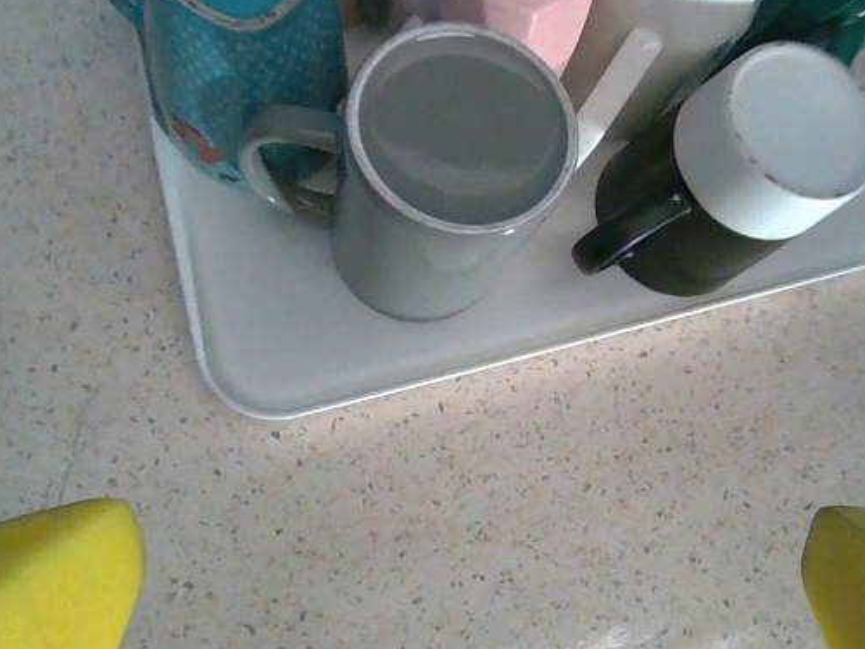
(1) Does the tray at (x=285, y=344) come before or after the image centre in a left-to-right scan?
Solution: Before.
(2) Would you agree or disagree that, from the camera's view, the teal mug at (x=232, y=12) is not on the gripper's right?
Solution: Agree.
